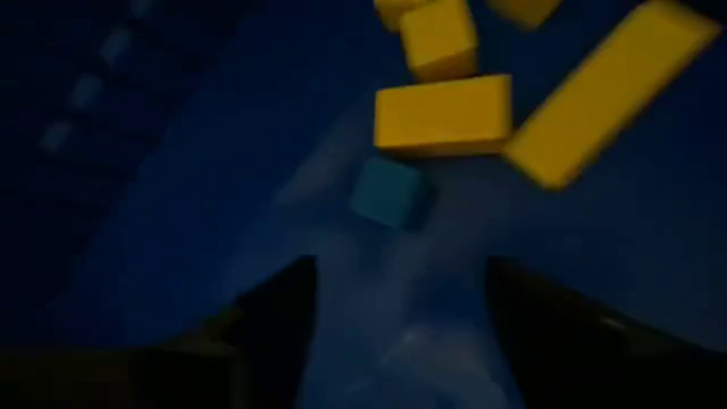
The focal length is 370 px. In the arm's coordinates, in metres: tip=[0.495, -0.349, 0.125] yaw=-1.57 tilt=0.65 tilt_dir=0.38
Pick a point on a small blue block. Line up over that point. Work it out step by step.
Small blue block: at (392, 188)
Spot straight below the gripper: (431, 280)
Offset right in the image: about -0.016 m
Offset up in the image: about 0.044 m
Image right, in the arm's axes = (cos(yaw), sin(yaw)) = (cos(-1.57), sin(-1.57)) = (0.001, -1.000)
Image up, in the arm's axes = (-sin(yaw), cos(yaw)) = (1.000, 0.001)
Move = offset right * image right + offset up * image up = -0.016 * (0.001, -1.000) + 0.044 * (1.000, 0.001) = (0.044, 0.016) m
Goal = tip + move = (0.495, -0.349) + (0.044, 0.016) = (0.539, -0.333) m
Length of the move = sqrt(0.044^2 + 0.016^2) = 0.047 m
Lined up to begin with (within 0.02 m)? 0.047 >= 0.02, so no
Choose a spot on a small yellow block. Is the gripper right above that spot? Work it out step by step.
Small yellow block: at (437, 26)
Spot straight below the gripper: (431, 280)
Offset right in the image: about 0.011 m
Offset up in the image: about 0.121 m
Image right, in the arm's axes = (cos(yaw), sin(yaw)) = (cos(-1.57), sin(-1.57)) = (0.001, -1.000)
Image up, in the arm's axes = (-sin(yaw), cos(yaw)) = (1.000, 0.001)
Move = offset right * image right + offset up * image up = 0.011 * (0.001, -1.000) + 0.121 * (1.000, 0.001) = (0.121, -0.011) m
Goal = tip + move = (0.495, -0.349) + (0.121, -0.011) = (0.616, -0.360) m
Length of the move = sqrt(0.121^2 + (-0.011)^2) = 0.121 m
Lined up (within 0.02 m)? 0.121 >= 0.02, so no
